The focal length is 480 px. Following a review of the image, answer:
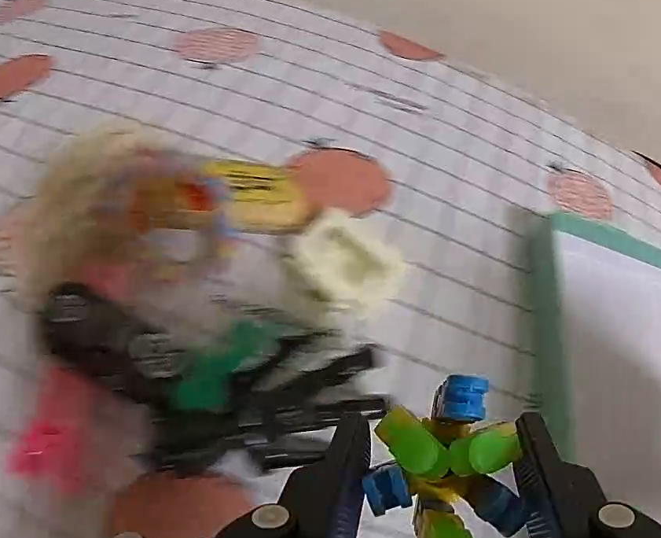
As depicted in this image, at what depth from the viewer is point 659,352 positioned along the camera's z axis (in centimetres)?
26.8

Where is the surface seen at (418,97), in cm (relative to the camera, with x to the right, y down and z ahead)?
(6.7, -14.2, 37.6)

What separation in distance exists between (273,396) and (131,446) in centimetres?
7.0

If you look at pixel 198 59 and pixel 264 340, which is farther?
pixel 198 59

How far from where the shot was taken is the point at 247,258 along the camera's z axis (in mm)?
256

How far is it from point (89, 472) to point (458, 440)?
163 millimetres

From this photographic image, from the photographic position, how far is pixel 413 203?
0.303 m

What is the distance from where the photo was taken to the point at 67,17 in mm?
368

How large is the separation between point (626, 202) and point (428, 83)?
8.02 inches

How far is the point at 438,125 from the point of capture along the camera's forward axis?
1.176 feet

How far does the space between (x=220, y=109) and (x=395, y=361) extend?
21.0cm

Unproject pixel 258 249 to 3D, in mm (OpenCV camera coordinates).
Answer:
(-39, -11, 261)

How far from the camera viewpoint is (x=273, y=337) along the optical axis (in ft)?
0.681

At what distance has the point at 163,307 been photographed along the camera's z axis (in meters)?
0.230

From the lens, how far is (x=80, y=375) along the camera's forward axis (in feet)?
0.647

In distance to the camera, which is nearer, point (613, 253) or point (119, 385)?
point (119, 385)

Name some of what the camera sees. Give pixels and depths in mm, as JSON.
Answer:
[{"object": "mint-rimmed white tray", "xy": [549, 314], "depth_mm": 254}]
